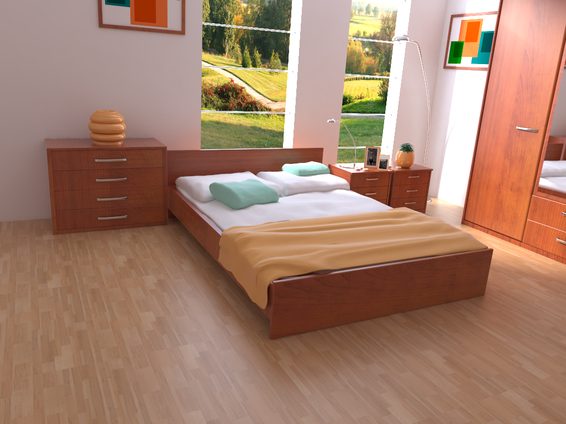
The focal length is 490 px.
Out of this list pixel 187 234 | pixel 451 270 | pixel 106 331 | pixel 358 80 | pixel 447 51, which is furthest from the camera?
pixel 358 80

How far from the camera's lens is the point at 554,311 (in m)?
2.80

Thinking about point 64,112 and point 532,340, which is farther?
point 64,112

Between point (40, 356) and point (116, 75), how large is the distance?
2371 mm

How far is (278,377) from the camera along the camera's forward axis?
204cm

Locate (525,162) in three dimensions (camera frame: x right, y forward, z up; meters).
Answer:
(1.87, 3.77, 0.38)

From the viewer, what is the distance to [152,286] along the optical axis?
9.13 ft

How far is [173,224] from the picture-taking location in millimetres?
3854

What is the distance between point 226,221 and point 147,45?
66.8 inches

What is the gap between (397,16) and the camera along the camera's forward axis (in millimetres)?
4931

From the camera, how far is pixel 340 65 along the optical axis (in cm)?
459

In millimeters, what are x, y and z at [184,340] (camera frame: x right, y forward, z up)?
(-457, 2272, -596)

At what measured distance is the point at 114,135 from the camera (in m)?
3.55

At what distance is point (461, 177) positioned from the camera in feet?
16.2

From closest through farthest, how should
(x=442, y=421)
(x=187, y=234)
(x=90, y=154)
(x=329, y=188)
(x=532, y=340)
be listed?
(x=442, y=421)
(x=532, y=340)
(x=90, y=154)
(x=187, y=234)
(x=329, y=188)

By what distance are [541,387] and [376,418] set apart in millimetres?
794

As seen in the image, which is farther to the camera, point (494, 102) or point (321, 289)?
point (494, 102)

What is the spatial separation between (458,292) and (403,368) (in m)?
0.86

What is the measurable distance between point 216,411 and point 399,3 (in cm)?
441

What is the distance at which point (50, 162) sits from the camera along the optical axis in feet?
10.9

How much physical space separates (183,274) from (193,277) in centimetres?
8

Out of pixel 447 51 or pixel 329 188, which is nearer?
pixel 329 188

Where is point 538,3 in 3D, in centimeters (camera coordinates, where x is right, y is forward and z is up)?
(187, 358, 153)
